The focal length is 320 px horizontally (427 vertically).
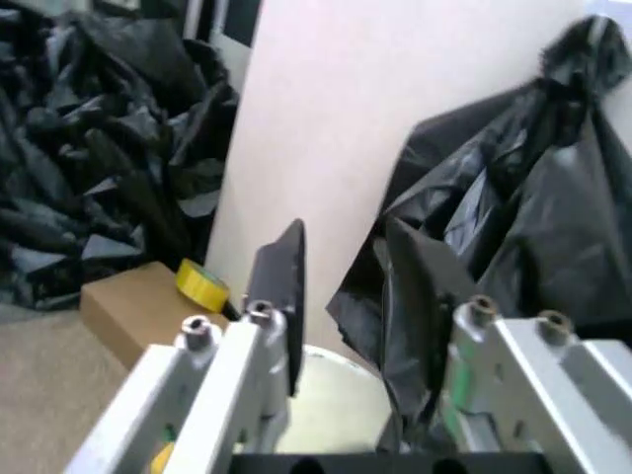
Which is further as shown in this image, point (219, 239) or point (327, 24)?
point (219, 239)

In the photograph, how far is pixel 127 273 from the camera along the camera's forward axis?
702 mm

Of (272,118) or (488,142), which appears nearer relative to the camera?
(488,142)

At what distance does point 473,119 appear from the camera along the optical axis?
1.335 feet

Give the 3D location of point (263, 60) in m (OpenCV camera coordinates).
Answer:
(-0.109, -0.296, 0.710)

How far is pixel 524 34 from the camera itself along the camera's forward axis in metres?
0.404

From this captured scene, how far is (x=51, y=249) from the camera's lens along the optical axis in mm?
656

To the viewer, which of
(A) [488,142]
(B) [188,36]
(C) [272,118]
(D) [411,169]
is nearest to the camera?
(A) [488,142]

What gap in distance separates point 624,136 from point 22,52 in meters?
1.108

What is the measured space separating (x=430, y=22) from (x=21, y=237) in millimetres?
826

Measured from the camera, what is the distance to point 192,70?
3.147ft

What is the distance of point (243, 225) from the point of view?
0.761 m

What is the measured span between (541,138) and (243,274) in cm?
60.2

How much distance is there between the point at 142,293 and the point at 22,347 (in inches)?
7.78

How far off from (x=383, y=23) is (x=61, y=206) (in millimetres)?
706

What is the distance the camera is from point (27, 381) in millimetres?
510

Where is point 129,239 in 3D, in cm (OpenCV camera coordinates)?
(-40.8, 0.1, 71.5)

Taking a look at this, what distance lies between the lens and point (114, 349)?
60.7 centimetres

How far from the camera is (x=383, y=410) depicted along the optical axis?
37.3cm

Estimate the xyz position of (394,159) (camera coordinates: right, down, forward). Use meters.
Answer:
(0.133, -0.097, 0.520)

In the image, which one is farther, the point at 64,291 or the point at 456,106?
the point at 64,291

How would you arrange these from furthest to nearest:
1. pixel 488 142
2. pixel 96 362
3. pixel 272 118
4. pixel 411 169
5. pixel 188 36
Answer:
pixel 188 36 > pixel 272 118 > pixel 96 362 > pixel 411 169 > pixel 488 142

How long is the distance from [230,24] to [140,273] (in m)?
0.897
